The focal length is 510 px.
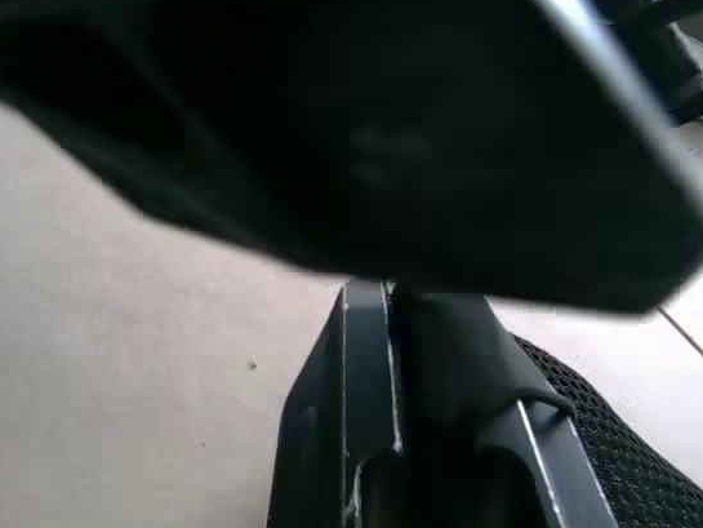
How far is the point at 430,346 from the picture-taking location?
0.216 feet

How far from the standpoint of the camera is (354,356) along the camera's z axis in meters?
0.064

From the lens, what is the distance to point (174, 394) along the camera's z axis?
0.604ft

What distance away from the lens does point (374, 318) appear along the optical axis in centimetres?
7.0

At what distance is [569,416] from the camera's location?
0.064 metres

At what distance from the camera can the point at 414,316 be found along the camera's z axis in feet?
0.232

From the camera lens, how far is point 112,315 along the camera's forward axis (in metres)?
0.203

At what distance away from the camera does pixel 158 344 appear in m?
0.197

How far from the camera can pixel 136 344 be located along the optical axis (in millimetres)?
196
